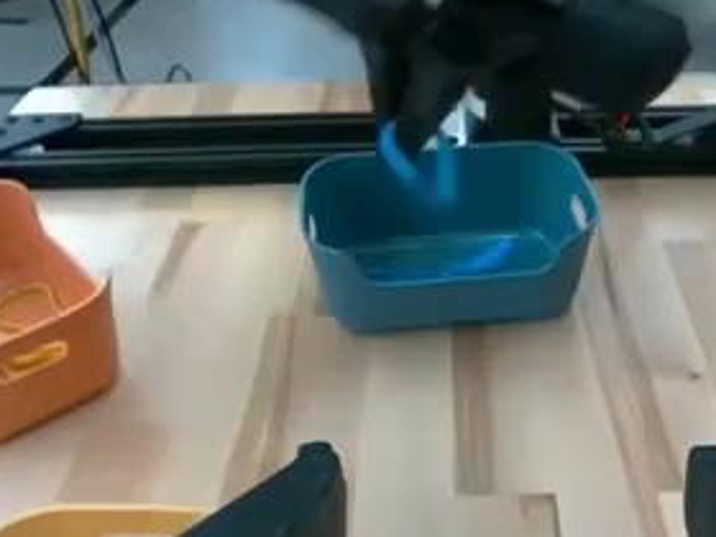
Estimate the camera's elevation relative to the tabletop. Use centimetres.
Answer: about 28.2 cm
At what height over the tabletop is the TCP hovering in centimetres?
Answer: about 19.8 cm
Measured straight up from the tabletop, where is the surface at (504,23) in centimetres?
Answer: about 18.3 cm
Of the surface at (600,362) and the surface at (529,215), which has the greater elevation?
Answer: the surface at (529,215)
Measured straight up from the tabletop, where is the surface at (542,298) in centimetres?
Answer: about 1.8 cm
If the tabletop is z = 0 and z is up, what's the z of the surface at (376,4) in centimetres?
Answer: about 20.4 cm
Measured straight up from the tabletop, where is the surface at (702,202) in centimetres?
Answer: about 0.0 cm
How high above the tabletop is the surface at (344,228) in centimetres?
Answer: about 1.9 cm
